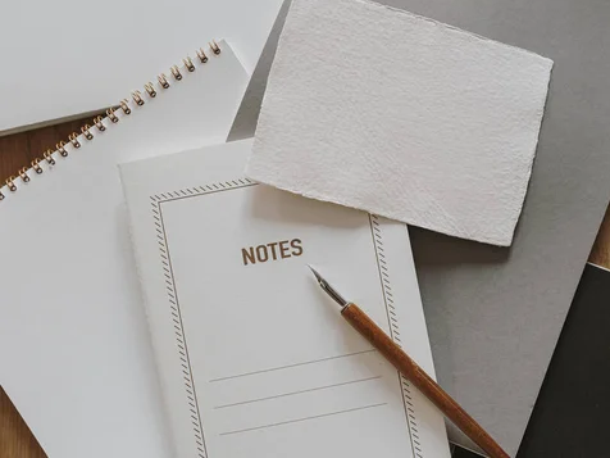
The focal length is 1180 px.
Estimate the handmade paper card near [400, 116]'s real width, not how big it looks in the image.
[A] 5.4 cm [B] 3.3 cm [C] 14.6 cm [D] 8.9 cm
[C] 14.6 cm
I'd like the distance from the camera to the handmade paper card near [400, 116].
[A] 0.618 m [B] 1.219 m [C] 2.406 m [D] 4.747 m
[A] 0.618 m
